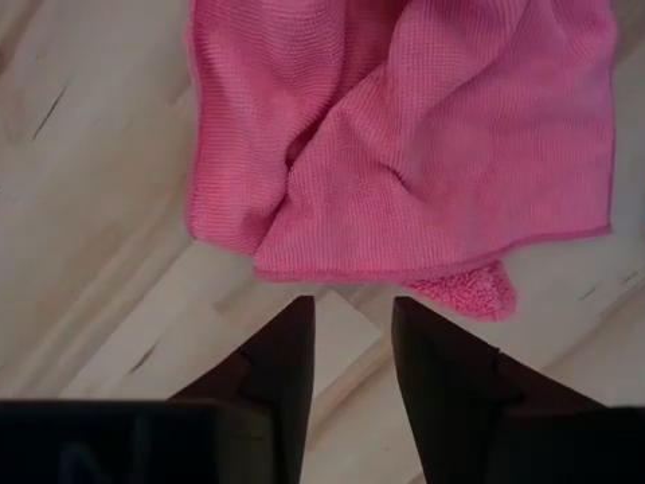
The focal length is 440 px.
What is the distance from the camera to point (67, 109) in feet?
0.656

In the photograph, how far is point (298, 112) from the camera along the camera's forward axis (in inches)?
7.49

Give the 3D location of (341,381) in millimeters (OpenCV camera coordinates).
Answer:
(11, 83, 257)

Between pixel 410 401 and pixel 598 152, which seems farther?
pixel 598 152

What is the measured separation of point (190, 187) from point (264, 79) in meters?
0.058

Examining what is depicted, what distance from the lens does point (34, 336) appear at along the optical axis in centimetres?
23.2

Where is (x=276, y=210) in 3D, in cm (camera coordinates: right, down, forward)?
(-2.2, -1.5, 20.6)

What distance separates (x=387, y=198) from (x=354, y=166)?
0.068 feet

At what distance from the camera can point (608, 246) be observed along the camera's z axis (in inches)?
9.62

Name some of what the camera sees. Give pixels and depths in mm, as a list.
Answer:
- pink cloth [397,135]: 181 mm

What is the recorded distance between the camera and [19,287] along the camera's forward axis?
22.3 centimetres

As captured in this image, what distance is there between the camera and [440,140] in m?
0.206

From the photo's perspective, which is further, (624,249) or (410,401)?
(624,249)

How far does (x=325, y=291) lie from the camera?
9.40 inches

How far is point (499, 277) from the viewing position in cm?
21.3

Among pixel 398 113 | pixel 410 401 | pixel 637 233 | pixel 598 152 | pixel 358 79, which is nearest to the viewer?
pixel 410 401

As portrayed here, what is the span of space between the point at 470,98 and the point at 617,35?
74 millimetres

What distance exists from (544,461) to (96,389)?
25.7 cm
